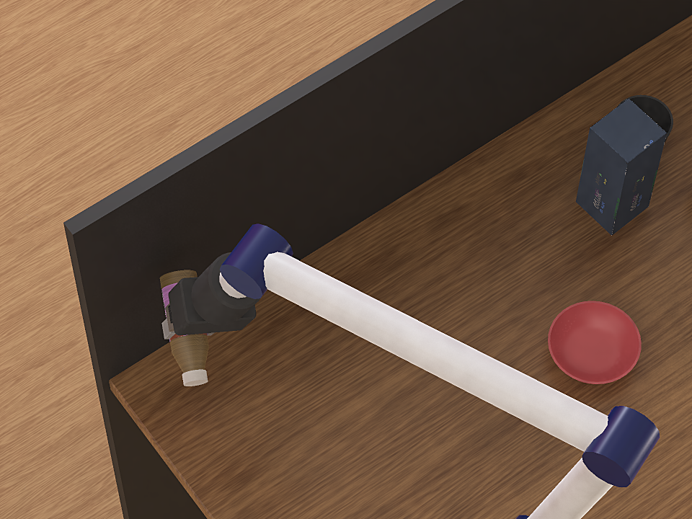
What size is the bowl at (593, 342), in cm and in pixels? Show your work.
Real span ≈ 12.2 cm
Edges: (548, 342), (641, 342)
Span in the image = 641 − 548 = 93 px
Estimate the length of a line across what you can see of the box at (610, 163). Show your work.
Real span ≈ 10.2 cm
Edges: (584, 157), (656, 175)
Span in the image = √((656 − 584)² + (175 − 157)²) = 74 px
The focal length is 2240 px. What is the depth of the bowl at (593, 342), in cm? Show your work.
Distance = focal length × real span ÷ span in the image = 2240 × 12.2 ÷ 93 = 293.8 cm
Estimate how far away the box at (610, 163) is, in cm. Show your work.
Distance = focal length × real span ÷ span in the image = 2240 × 10.2 ÷ 74 = 308.8 cm
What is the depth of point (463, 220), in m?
3.051
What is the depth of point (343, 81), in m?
2.715
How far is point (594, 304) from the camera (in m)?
2.957
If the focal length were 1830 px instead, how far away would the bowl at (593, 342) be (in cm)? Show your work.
Distance = focal length × real span ÷ span in the image = 1830 × 12.2 ÷ 93 = 240.1 cm
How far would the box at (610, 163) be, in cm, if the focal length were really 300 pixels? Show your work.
Distance = focal length × real span ÷ span in the image = 300 × 10.2 ÷ 74 = 41.4 cm
